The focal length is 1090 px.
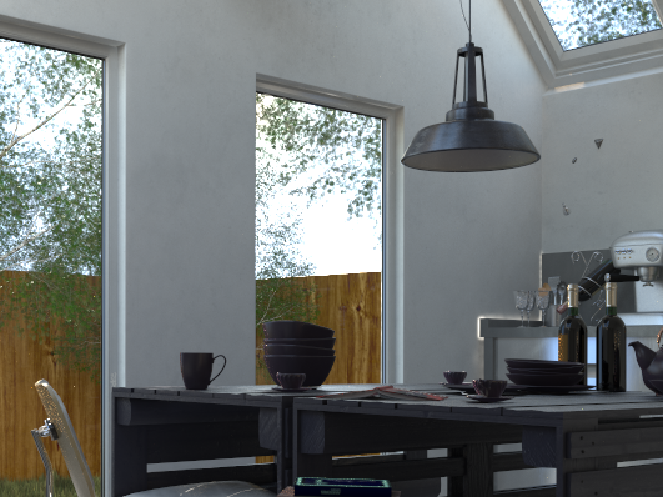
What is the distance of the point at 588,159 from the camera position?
6191 mm

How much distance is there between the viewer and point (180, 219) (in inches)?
177

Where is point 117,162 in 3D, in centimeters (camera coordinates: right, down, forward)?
(-85, -34, 435)

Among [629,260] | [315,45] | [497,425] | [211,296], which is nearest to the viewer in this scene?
[497,425]

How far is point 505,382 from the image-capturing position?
2.65m

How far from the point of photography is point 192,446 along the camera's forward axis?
3517 millimetres

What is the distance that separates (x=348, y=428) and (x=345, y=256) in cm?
259

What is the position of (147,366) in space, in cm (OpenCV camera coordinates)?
(-74, 47, 432)

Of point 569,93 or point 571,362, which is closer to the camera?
point 571,362

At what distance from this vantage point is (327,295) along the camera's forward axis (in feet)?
17.1

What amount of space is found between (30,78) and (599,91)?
10.8 feet

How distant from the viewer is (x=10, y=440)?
3.95 metres

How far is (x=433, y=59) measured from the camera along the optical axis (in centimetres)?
576

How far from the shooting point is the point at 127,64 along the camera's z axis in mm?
4363

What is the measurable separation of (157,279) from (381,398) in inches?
72.5

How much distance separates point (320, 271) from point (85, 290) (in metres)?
1.31

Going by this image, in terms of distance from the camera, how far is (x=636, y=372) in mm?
5293

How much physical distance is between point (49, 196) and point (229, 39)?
44.2 inches

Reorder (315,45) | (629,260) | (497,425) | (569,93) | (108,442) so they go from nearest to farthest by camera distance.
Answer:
(497,425) → (108,442) → (315,45) → (629,260) → (569,93)

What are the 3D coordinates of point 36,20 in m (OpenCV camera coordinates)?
(-1.09, -0.85, 4.08)

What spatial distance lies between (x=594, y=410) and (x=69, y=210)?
2.51m

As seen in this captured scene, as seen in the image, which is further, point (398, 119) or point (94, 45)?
point (398, 119)

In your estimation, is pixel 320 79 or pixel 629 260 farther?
pixel 629 260
